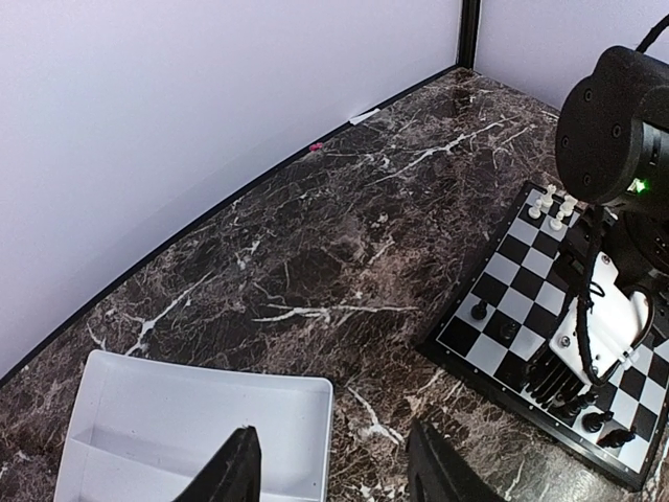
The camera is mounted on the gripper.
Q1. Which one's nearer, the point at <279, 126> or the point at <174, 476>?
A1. The point at <174, 476>.

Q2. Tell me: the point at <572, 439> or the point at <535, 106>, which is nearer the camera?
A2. The point at <572, 439>.

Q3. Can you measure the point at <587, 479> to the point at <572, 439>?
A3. 51mm.

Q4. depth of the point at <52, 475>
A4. 269mm.

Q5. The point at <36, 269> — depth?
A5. 344mm.

